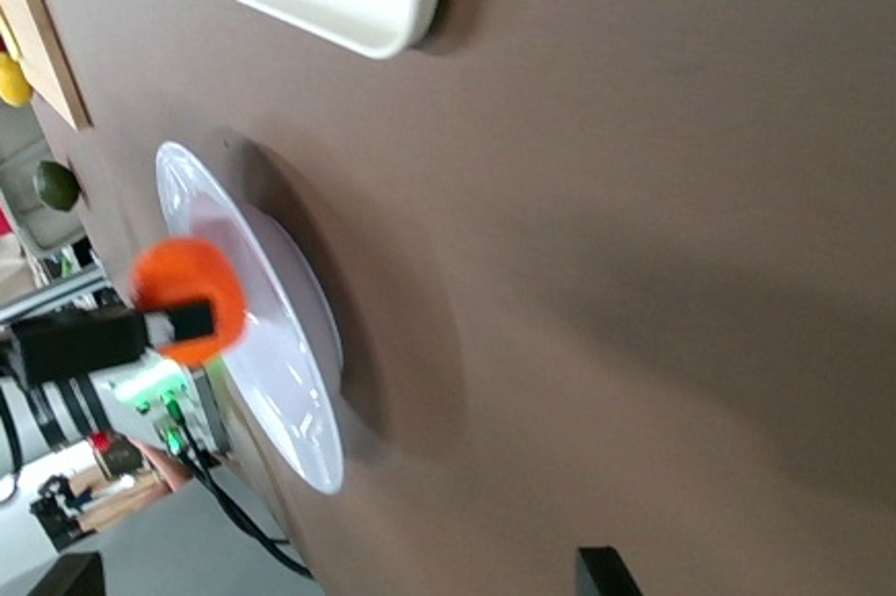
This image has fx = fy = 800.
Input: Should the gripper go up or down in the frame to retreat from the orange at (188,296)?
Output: Down
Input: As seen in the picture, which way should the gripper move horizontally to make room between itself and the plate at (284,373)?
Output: Right
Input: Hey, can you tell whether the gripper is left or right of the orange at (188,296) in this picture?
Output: Right
